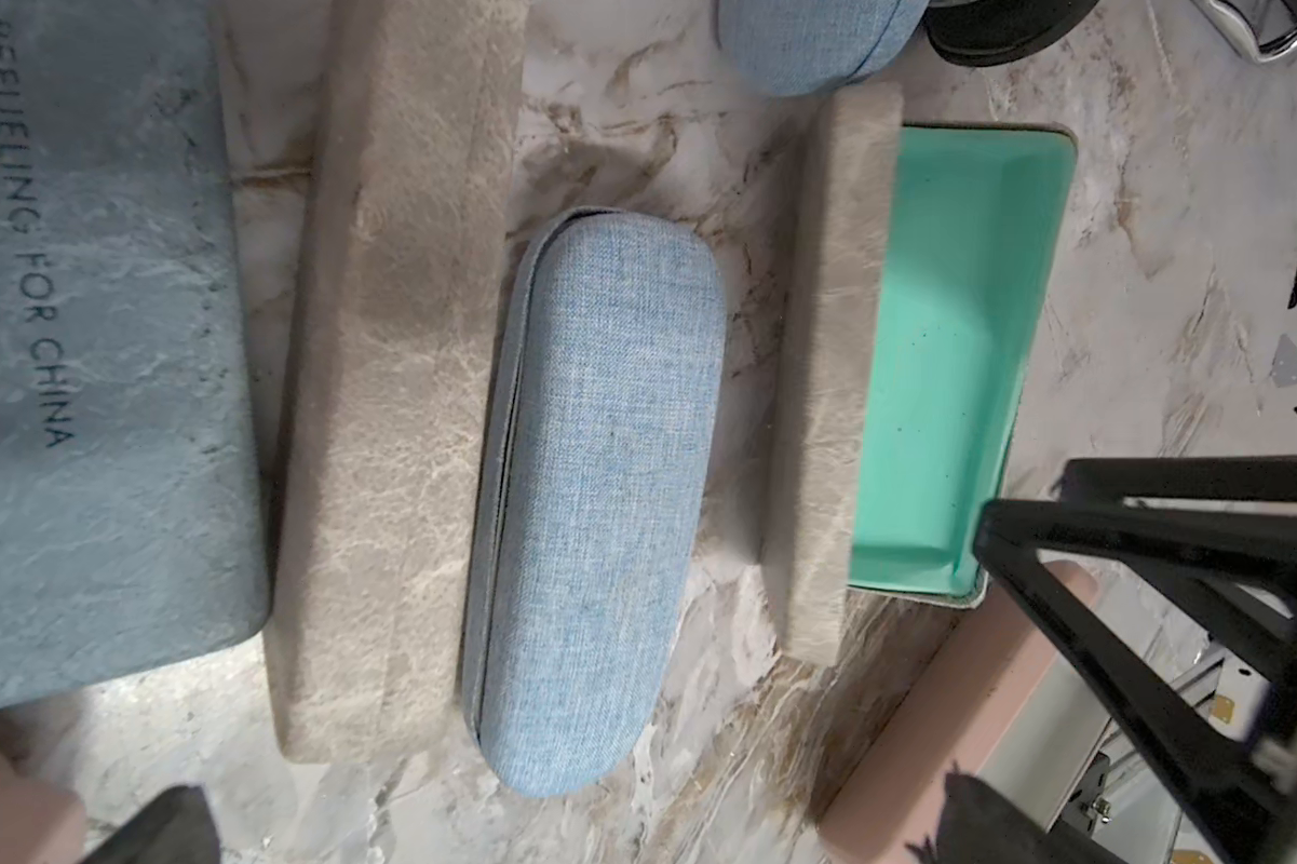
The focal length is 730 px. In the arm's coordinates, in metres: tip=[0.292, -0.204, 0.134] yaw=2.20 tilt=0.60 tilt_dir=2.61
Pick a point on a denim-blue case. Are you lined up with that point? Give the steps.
Denim-blue case: pixel (611, 350)
Going straight down, the gripper lands at: (421, 621)
Error right in the picture ≈ 0.065 m
Error up in the picture ≈ 0.040 m
Picture right, in the arm's axes = (cos(yaw), sin(yaw)) = (cos(2.20), sin(2.20)) = (-0.589, 0.808)
Picture up, in the arm's axes = (-sin(yaw), cos(yaw)) = (-0.808, -0.589)
Move = error right · picture right + error up · picture up = 0.065 · (-0.589, 0.808) + 0.040 · (-0.808, -0.589) = (-0.071, 0.029) m
Goal = tip + move = (0.292, -0.204) + (-0.071, 0.029) = (0.221, -0.175) m
Length of the move = √((-0.071)² + 0.029²) = 0.077 m
Lined up (within 0.02 m)? 0.077 ≥ 0.02, so no
